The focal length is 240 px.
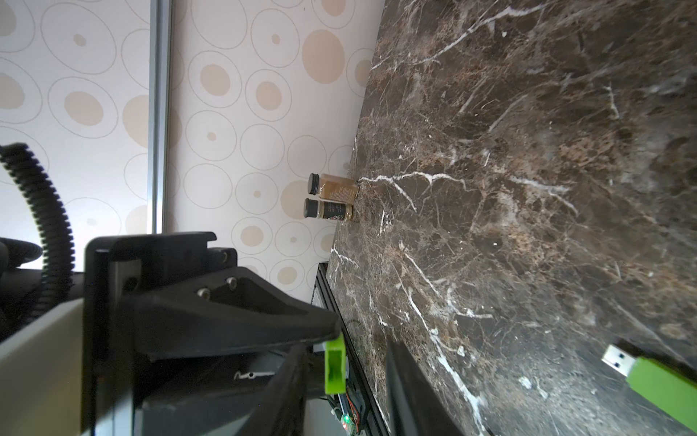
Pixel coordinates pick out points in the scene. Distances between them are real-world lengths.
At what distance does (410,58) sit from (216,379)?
460 mm

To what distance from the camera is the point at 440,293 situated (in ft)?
0.94

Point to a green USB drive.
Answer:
[655,380]

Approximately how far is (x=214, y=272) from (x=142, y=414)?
68mm

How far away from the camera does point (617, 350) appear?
0.474ft

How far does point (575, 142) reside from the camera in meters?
0.18

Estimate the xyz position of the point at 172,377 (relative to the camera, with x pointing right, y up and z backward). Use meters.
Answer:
(-0.081, -0.069, -0.112)

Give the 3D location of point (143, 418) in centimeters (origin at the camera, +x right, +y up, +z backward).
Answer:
(-8.1, -7.4, -9.6)

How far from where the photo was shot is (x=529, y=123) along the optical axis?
0.700 feet

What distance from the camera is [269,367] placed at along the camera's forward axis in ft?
0.45

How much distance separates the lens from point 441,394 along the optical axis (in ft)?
0.88

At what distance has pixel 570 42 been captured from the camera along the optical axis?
0.626 feet

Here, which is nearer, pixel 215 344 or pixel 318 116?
pixel 215 344

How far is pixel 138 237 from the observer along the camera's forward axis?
112 millimetres

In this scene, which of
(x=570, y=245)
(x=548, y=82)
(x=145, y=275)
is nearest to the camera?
(x=145, y=275)

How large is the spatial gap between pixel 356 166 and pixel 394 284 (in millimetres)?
292

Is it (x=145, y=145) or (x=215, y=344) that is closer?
(x=215, y=344)

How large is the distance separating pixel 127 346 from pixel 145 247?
0.04 m
